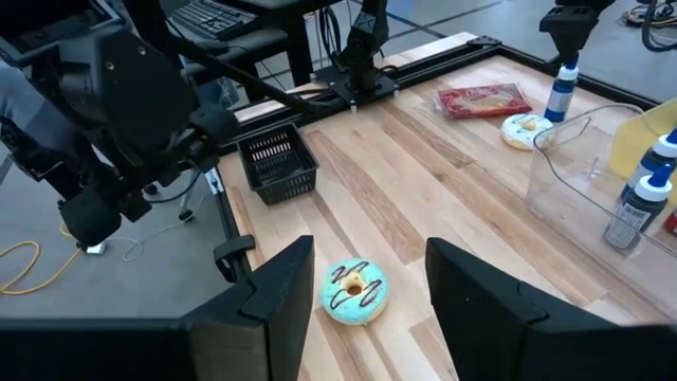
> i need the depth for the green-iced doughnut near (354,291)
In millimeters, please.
409
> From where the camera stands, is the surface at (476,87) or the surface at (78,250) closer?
surface at (476,87)
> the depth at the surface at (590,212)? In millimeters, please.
393
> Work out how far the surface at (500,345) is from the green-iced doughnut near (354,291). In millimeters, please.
355
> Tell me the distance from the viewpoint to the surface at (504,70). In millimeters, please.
800
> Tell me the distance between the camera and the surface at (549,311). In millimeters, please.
61
